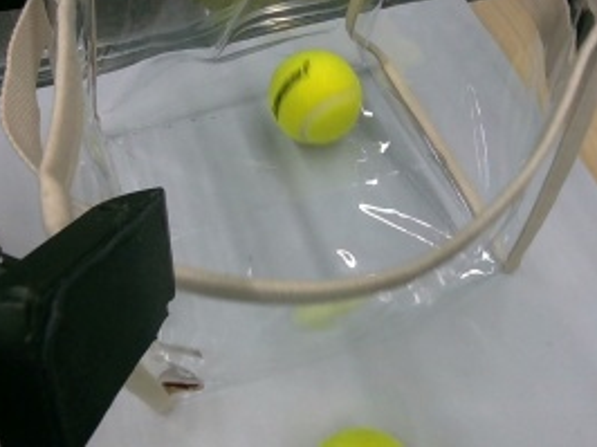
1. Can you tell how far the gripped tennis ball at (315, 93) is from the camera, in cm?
Roughly 34.1 centimeters.
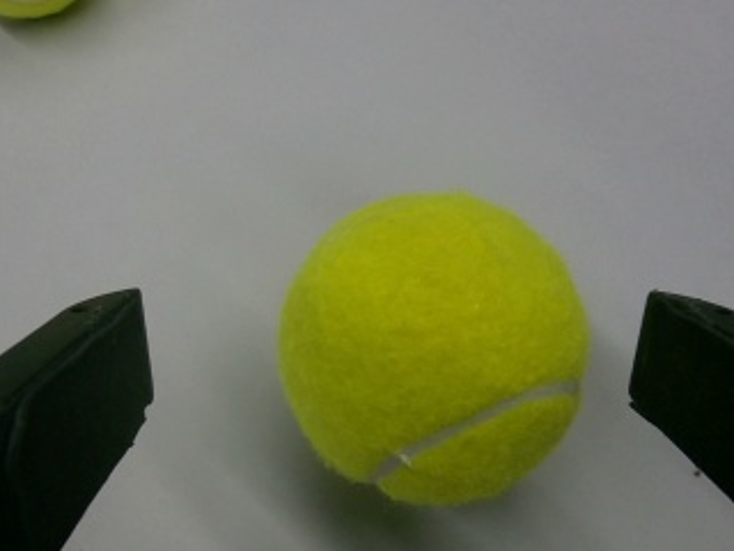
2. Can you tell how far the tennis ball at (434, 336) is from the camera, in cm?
Roughly 8.2 centimeters.
